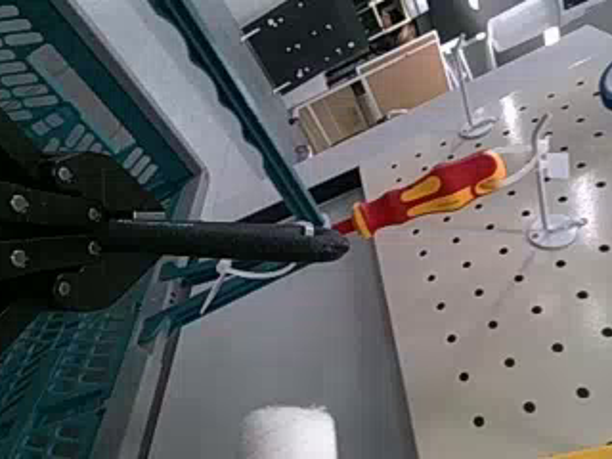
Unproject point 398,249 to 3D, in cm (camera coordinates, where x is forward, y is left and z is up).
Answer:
(36.1, -8.2, -1.8)

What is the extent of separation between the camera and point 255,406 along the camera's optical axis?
36.2 centimetres

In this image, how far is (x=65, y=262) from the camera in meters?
0.108

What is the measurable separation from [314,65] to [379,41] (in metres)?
1.911

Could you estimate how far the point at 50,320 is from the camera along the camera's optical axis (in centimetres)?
30.9

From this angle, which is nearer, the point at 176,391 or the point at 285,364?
the point at 285,364

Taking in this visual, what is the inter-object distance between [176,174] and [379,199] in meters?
0.189

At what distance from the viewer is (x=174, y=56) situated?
2768 millimetres

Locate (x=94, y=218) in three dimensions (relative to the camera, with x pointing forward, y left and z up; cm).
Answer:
(11.9, 5.9, 0.3)

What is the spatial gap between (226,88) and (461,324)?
21.4cm

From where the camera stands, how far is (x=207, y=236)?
0.407 feet

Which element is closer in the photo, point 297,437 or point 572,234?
point 297,437

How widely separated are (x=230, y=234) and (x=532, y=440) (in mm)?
200

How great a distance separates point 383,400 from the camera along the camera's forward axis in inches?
11.95

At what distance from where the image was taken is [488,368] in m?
0.248

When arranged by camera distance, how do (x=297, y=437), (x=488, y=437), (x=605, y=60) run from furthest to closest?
1. (x=605, y=60)
2. (x=488, y=437)
3. (x=297, y=437)

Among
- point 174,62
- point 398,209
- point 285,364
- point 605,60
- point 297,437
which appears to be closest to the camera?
point 297,437

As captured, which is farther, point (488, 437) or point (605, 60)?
point (605, 60)

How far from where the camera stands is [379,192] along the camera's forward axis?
0.435 meters

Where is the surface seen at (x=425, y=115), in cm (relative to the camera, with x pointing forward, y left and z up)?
(53.4, -15.7, 15.0)

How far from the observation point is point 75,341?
27.4 cm

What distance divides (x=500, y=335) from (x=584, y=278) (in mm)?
67

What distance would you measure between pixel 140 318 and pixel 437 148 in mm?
336
